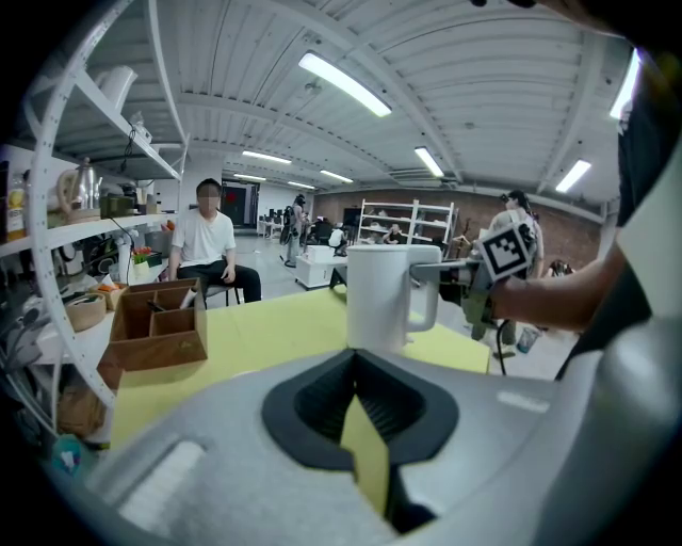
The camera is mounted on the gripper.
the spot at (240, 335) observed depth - 32.5 cm
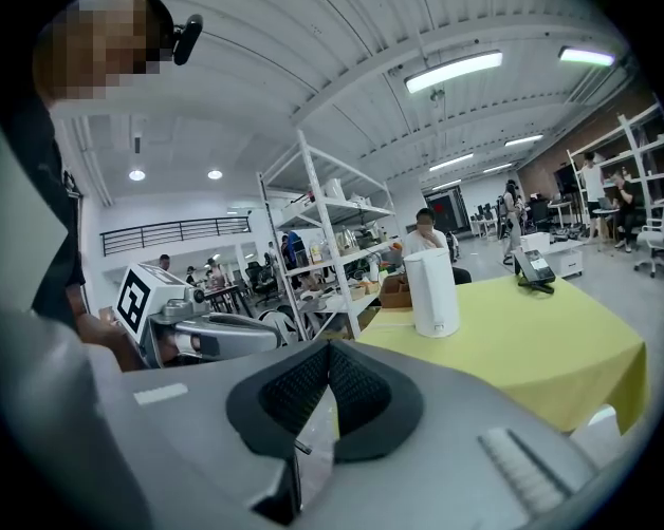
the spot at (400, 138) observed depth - 250.6 cm
